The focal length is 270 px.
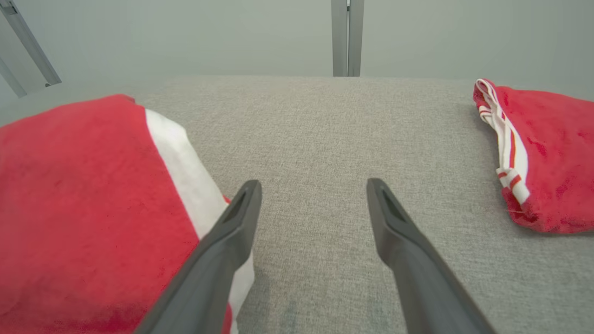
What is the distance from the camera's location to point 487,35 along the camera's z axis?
1.781 feet

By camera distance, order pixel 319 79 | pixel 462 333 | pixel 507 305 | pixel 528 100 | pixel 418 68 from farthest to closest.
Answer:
pixel 418 68
pixel 319 79
pixel 528 100
pixel 507 305
pixel 462 333

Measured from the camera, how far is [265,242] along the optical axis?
0.17 meters

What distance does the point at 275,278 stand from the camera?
6.07 inches

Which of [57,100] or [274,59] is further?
[274,59]

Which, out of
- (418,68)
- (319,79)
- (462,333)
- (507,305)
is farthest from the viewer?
(418,68)

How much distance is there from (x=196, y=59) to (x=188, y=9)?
120 mm

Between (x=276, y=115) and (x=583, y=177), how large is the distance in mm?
253

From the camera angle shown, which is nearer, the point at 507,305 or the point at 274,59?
the point at 507,305

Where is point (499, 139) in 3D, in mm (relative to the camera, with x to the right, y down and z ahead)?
(157, -21, 199)

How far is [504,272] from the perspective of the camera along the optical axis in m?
0.14

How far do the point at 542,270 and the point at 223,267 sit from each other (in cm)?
17.2

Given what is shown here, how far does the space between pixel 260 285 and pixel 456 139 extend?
20.1cm

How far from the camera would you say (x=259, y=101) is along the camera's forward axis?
12.71 inches

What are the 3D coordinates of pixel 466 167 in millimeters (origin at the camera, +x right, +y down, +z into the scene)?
(133, 0, 204)

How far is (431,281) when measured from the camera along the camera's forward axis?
2.56 inches

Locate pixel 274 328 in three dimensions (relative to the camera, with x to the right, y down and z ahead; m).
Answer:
(-0.011, 0.082, 0.136)

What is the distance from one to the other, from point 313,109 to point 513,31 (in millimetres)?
533

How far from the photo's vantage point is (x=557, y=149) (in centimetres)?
18.4

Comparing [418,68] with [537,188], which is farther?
[418,68]

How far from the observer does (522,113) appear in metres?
0.22

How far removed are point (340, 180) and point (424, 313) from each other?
0.14 m

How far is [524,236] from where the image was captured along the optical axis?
155 mm
